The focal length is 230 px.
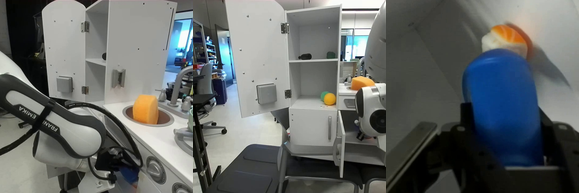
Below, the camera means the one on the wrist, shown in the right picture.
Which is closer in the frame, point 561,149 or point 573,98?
point 561,149

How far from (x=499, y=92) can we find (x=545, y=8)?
68mm

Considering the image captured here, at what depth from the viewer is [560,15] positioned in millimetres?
152

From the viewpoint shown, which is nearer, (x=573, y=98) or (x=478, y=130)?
(x=478, y=130)

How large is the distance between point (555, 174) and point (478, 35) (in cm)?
17.2

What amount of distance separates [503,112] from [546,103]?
9.4cm

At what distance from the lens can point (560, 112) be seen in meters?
0.208

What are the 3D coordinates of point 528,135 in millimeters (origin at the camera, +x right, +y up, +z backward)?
(26, -22, -132)

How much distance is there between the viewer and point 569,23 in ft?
0.496

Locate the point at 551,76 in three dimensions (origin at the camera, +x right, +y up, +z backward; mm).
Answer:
(56, 16, -191)

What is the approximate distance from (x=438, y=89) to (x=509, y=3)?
0.744ft

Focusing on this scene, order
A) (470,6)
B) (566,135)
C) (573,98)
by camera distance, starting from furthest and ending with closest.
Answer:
1. (470,6)
2. (573,98)
3. (566,135)

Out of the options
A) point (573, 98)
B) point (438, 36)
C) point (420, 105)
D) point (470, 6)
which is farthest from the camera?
point (420, 105)

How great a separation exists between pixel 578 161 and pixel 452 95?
305mm

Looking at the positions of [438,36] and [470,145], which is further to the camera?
[438,36]

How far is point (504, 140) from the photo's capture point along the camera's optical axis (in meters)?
0.129

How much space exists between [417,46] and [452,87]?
3.45 inches

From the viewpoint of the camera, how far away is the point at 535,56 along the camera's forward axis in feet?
0.627

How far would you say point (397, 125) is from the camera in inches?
13.79

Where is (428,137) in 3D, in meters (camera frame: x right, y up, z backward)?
(-0.029, -0.022, -0.119)

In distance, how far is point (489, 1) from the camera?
19.3 centimetres

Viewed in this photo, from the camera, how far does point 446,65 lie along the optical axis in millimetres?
341

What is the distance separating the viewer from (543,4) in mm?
156
